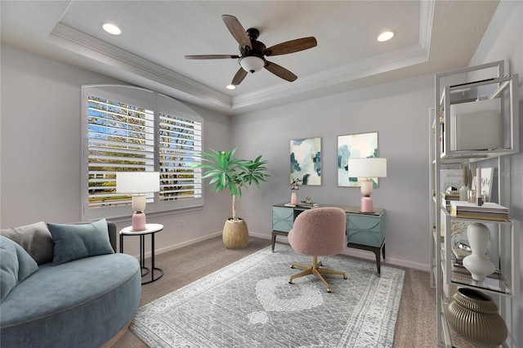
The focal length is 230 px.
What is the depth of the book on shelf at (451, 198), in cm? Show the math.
Edge pixels: (448, 192), (448, 210)
Physical size ≈ 14.0 cm
Apparent size = 210 − 192 = 18 px
Distance = focal length × physical size / apparent size = 230 × 14.0 / 18 = 178.9 cm
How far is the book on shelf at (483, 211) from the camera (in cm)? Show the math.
Edge pixels: (450, 208), (508, 212)
Physical size ≈ 33.7 cm
Apparent size = √((508 − 450)² + (212 − 208)²) = 58 px
Distance = focal length × physical size / apparent size = 230 × 33.7 / 58 = 133.6 cm
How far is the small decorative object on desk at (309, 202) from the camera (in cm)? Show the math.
Edge pixels: (297, 204), (318, 205)
Physical size ≈ 32.2 cm
Apparent size = √((318 − 297)² + (205 − 204)²) = 21 px
Distance = focal length × physical size / apparent size = 230 × 32.2 / 21 = 352.7 cm
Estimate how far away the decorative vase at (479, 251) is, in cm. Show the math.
Edge pixels: (472, 223), (481, 282)
Physical size ≈ 35.4 cm
Apparent size = √((481 − 472)² + (282 − 223)²) = 60 px
Distance = focal length × physical size / apparent size = 230 × 35.4 / 60 = 135.7 cm
